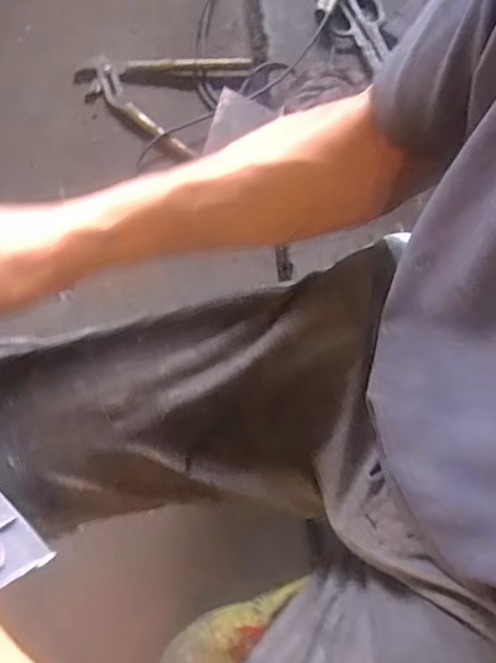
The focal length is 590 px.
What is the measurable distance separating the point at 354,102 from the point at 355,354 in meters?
0.164

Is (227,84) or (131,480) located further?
(227,84)

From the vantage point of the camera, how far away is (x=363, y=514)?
15.91 inches

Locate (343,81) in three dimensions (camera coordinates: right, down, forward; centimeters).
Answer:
(13.4, -35.1, 82.0)

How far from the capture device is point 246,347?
376mm

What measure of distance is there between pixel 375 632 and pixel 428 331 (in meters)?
0.188

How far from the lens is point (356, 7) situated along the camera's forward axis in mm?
846

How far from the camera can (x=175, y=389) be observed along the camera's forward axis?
1.184 feet

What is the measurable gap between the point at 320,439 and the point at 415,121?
215 millimetres

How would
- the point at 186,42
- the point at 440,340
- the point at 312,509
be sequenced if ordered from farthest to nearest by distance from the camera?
1. the point at 186,42
2. the point at 312,509
3. the point at 440,340

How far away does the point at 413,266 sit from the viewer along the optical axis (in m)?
0.346

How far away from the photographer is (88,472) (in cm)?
35.0

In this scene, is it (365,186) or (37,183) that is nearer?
(365,186)

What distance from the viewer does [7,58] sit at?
81.7 cm

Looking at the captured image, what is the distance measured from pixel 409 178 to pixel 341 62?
53.3cm

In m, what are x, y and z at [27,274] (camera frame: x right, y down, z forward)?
(-0.115, -0.030, 0.305)

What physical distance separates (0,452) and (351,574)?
0.828ft

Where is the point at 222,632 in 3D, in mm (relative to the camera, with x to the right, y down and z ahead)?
(-28, 321, 651)

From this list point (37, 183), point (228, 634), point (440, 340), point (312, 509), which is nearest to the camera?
point (440, 340)

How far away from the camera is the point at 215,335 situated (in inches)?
14.91

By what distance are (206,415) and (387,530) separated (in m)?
0.140

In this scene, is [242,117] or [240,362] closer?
[240,362]

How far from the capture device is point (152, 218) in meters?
0.333
